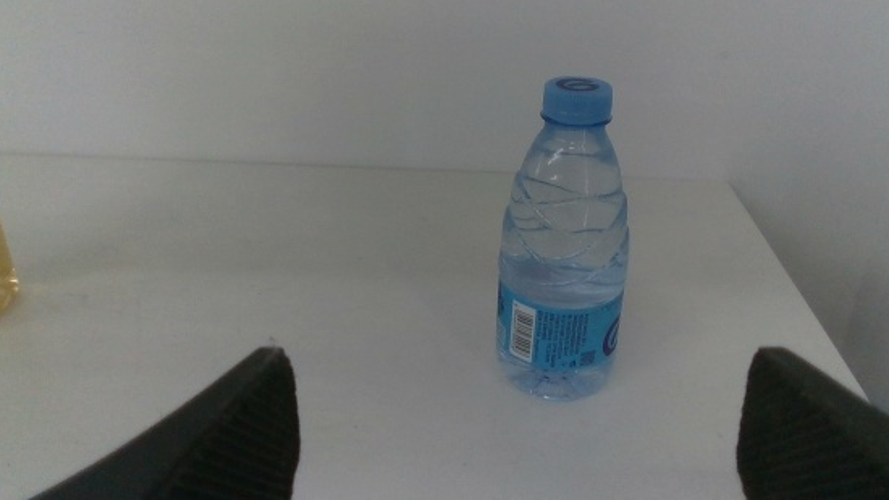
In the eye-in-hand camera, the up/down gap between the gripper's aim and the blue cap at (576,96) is 0.8 cm up.
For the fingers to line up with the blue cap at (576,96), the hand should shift 3.6 cm to the right.
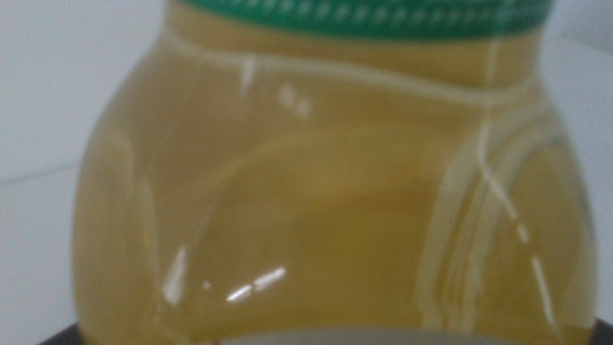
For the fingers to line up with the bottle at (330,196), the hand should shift 1.1 cm to the right.
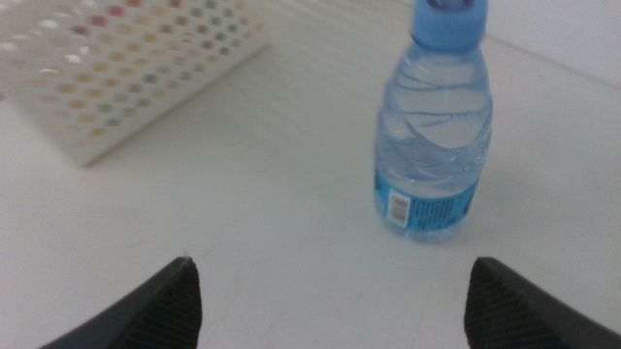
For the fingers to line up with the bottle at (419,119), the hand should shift 5.0 cm to the right.
